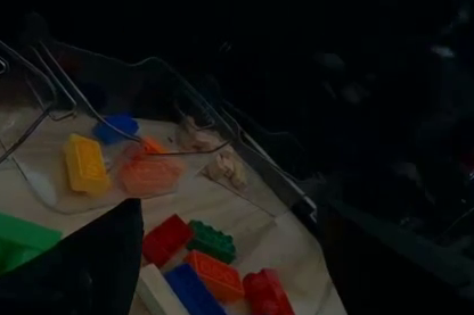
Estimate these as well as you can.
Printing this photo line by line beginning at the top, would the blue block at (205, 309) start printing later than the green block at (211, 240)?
yes
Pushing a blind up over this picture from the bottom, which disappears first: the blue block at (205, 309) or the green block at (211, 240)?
the blue block
